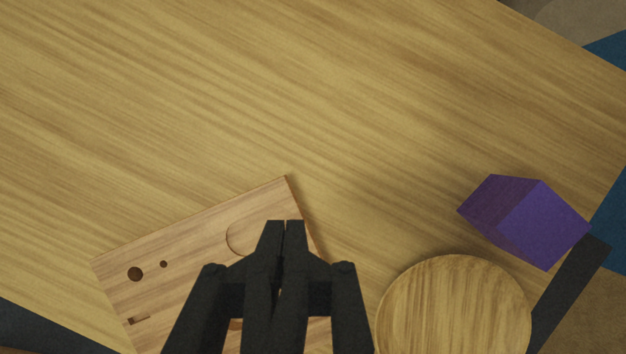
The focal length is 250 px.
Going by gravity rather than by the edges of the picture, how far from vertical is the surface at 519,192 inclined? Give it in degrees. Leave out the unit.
0
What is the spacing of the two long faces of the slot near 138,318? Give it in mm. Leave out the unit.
7
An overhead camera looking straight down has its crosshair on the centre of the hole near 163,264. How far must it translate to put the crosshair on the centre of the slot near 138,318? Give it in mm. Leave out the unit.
56
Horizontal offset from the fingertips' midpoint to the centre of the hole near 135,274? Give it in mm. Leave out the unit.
160
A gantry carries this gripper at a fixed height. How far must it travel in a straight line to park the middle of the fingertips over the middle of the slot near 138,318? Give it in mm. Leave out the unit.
181
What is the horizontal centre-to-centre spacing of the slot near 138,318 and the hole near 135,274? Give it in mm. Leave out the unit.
41
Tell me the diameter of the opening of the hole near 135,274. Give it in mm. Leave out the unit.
14
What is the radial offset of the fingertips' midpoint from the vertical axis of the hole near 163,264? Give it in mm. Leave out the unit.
133
